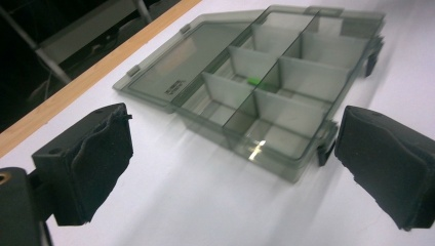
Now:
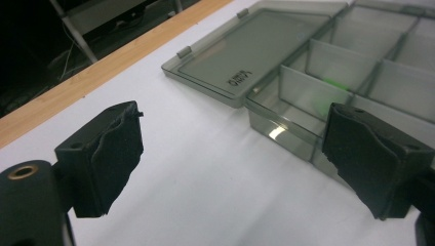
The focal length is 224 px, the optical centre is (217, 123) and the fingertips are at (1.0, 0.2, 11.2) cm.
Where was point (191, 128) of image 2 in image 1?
[138, 136]
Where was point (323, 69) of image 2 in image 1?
[246, 70]
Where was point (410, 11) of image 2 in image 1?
[311, 12]
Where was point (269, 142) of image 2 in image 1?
[201, 139]
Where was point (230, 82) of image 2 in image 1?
[167, 92]
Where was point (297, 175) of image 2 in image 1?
[222, 163]
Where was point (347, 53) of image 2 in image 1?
[258, 55]
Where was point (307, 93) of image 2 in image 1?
[228, 93]
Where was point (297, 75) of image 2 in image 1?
[215, 79]
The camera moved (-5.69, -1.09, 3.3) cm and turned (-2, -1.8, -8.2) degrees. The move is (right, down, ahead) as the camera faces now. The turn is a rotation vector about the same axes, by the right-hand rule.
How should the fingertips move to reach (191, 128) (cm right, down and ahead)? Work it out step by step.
In image 1: (138, 136)
Lens distortion: small
With the camera's turn undone = (138, 136) rotated by (2, 1.8, 8.2) degrees = (145, 117)
Parallax in x = 145 − 191 = -46 px
Pixels from centre = 145 − 217 = -72 px
Depth = (focal length × move right − pixels from centre × move ahead) / parallax = (224 × (-5.69) − (-72) × 3.3) / (-46) = (-1274.56 − (-237.6)) / (-46) = -1036.96 / (-46) = 22.5 cm
Right of the camera = (x − centre x) × depth / focal length = (191 − 217) × 22.5 / 224 = -2.6 cm
Down from the camera = (y − centre y) × depth / focal length = (128 − 123) × 22.5 / 224 = 0.5 cm
Offset = (right, down, depth) − fingertips = (-2.6, 0.5, 22.5) − (1.0, 0.2, 11.2) = (-3.6, 0.3, 11.3) cm
Would the fingertips close on that exact spot? no
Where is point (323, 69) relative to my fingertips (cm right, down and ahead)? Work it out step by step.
In image 1: (246, 70)
Lens distortion: small
With the camera's turn undone = (246, 70) rotated by (2, 1.8, 8.2) degrees = (261, 67)
Parallax in x = 261 − 323 = -62 px
Pixels from centre = 261 − 217 = 44 px
Depth = (focal length × move right − pixels from centre × move ahead) / parallax = (224 × (-5.69) − 44 × 3.3) / (-62) = (-1274.56 − 145.2) / (-62) = -1419.76 / (-62) = 22.9 cm
Right of the camera ≈ 11.0 cm
Down from the camera ≈ -5.6 cm
Offset = (right, down, depth) − fingertips = (11.0, -5.6, 22.9) − (1.0, 0.2, 11.2) = (10.0, -5.8, 11.7) cm
Would the fingertips close on that exact spot? no
